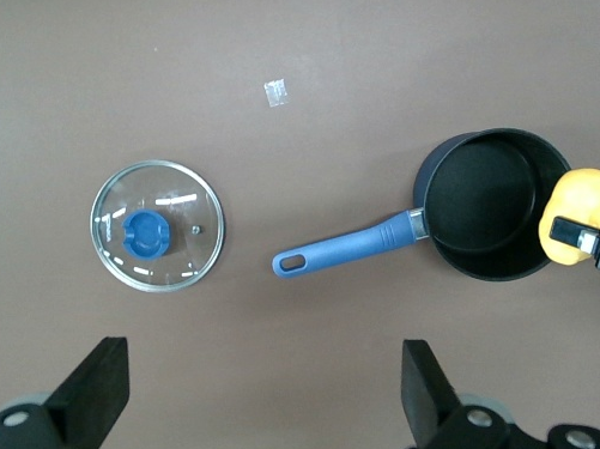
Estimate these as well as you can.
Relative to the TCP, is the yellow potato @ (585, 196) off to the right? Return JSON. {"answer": true}
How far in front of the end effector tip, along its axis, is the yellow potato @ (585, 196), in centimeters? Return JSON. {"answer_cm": 23.8}
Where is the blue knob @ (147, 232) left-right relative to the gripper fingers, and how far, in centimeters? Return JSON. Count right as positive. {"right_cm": -16.8}
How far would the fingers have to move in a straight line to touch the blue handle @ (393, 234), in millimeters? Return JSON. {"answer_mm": 361}
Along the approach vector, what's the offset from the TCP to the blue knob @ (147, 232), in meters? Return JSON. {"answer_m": 0.384}
